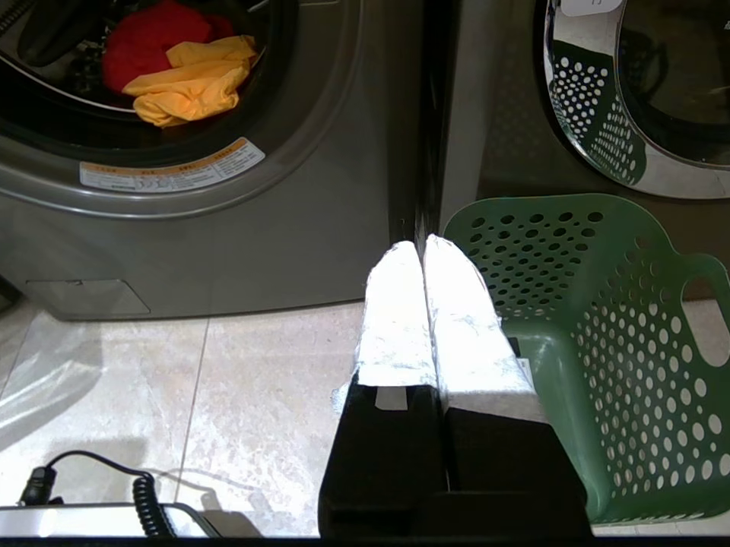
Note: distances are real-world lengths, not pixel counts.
est. distance the spot at pixel (x=366, y=28) to the spot at pixel (x=661, y=491) ... 61.1 centimeters
est. distance the spot at pixel (x=245, y=105) to the spot at pixel (x=238, y=415) ... 48.6 centimeters
est. distance the spot at pixel (x=204, y=513) to the spot at pixel (x=96, y=155) ... 52.4 centimeters
nearer item, the spot at pixel (x=238, y=415) vs the spot at pixel (x=128, y=137) ... the spot at pixel (x=128, y=137)
front-most of the spot at pixel (x=661, y=491), the spot at pixel (x=204, y=513) ... the spot at pixel (x=661, y=491)
farther target (the spot at pixel (x=366, y=28), the spot at pixel (x=245, y=105)) ... the spot at pixel (x=245, y=105)
range to the spot at pixel (x=96, y=155) ... 64.0 centimeters
